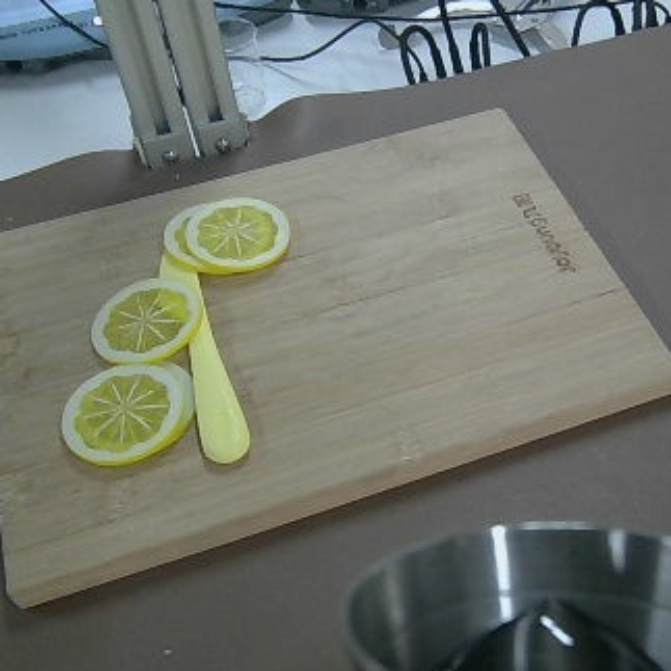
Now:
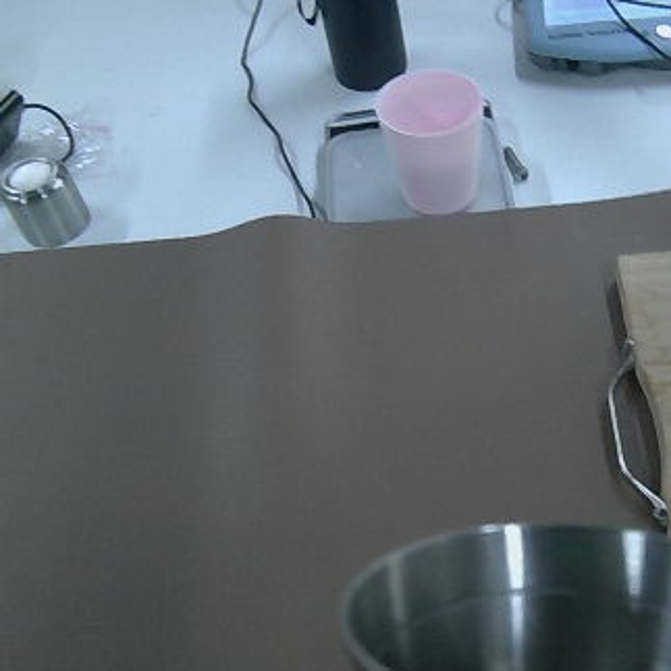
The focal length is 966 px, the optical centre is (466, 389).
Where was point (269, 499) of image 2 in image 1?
out of view
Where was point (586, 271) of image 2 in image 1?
out of view
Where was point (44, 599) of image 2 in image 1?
out of view
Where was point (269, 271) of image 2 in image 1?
out of view
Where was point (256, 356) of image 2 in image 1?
out of view
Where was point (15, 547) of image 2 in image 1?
out of view
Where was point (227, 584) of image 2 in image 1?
out of view
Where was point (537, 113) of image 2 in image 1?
out of view
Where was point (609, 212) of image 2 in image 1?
out of view
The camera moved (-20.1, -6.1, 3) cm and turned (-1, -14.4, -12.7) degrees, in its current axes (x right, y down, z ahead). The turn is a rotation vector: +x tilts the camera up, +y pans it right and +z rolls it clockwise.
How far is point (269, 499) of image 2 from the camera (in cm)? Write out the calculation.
Same point in image 1: out of view, so can't triangulate
Depth ≈ 50.4 cm
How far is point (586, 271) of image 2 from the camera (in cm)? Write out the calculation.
Same point in image 1: out of view, so can't triangulate
Depth ≈ 58.8 cm
